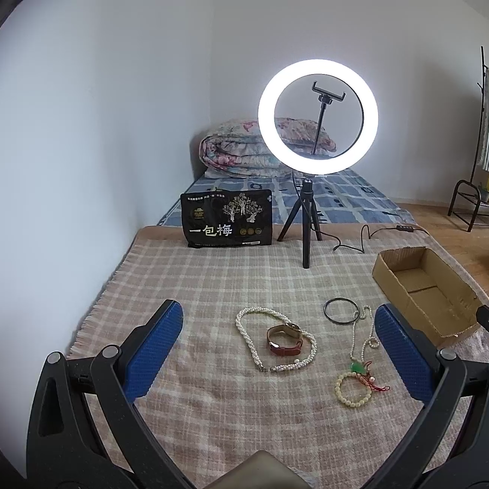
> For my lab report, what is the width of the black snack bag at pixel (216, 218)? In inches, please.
Looks like 5.7 in.
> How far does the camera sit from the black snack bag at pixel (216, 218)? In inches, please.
Maybe 22.7 in.
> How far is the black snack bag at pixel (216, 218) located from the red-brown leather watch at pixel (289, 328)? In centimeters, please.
~33.9 cm
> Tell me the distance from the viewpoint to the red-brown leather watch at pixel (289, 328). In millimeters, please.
Its depth is about 368 mm.
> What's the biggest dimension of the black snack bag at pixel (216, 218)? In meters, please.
0.235 m end to end.
